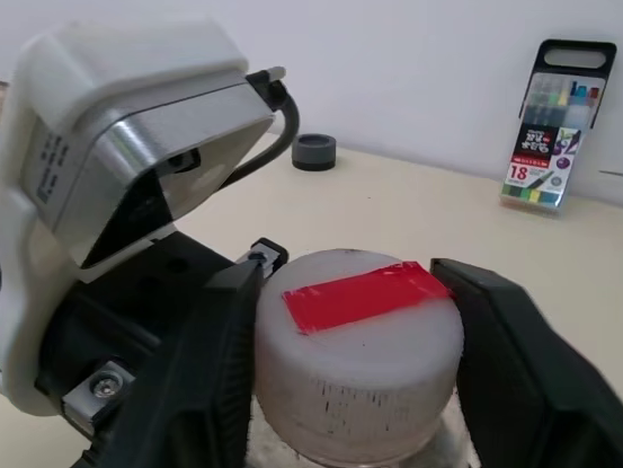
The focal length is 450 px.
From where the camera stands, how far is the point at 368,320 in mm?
81

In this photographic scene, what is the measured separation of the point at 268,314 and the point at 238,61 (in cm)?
5.3

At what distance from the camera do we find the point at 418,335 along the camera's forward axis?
0.259ft

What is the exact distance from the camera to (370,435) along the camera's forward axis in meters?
0.077

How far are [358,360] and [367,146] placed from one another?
641 mm

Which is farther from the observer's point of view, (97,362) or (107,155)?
(97,362)

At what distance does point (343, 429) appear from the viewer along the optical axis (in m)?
0.076

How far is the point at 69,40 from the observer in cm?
6.9

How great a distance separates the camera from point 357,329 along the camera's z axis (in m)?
0.079

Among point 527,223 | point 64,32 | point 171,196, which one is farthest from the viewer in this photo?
point 527,223

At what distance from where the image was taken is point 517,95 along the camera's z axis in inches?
22.12

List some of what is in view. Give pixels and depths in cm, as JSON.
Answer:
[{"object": "white cap", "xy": [356, 358], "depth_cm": 7.5}]

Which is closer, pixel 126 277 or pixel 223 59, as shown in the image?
pixel 223 59

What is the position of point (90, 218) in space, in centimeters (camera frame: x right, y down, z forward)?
(-4.0, -0.3, 7.8)

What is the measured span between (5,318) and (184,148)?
0.073 metres

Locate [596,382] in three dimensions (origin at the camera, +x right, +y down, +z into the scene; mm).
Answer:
(41, 22, 64)

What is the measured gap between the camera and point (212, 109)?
0.274ft

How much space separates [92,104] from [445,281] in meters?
0.074
